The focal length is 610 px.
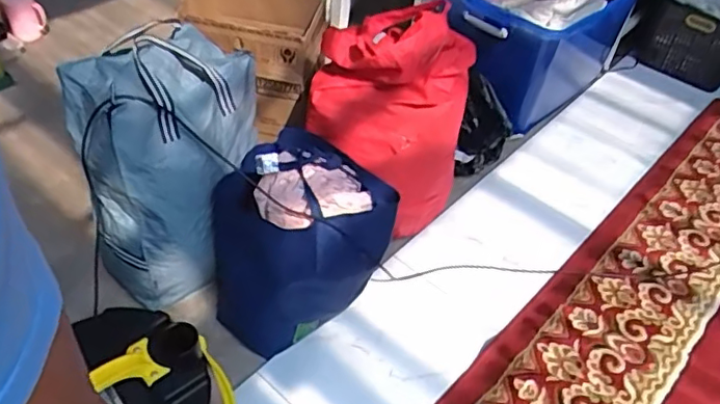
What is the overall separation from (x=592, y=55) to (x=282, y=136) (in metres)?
1.250

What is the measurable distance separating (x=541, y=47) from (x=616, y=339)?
2.688ft

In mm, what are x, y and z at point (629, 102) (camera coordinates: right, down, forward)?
(933, -346, 2105)

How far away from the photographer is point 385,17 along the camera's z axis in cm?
147.3

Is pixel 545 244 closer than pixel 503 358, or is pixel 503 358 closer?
pixel 503 358

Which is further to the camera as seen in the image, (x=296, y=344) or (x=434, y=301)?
(x=434, y=301)

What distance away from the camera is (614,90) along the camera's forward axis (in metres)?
2.140

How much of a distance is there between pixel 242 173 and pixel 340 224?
23.2 cm

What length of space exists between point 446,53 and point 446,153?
0.793ft

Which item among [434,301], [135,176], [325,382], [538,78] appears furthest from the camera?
[538,78]

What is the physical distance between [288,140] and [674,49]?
5.132 ft

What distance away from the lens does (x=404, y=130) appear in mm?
1405

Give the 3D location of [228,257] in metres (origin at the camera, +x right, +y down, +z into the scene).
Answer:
(-0.283, 0.118, 1.314)

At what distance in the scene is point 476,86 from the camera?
1.772 metres

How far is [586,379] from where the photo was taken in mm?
1378

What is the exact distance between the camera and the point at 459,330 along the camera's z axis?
58.31 inches

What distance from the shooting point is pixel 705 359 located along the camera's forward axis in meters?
1.415

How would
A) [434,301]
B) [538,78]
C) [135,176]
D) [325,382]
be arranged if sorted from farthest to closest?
[538,78] → [434,301] → [325,382] → [135,176]

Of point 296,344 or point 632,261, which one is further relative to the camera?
point 632,261

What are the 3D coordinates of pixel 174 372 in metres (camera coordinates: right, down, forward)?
(-0.221, 0.202, 0.734)

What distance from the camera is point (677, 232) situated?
1690 millimetres

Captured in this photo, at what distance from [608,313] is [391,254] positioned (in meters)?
0.551

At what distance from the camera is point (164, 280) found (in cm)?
136.6
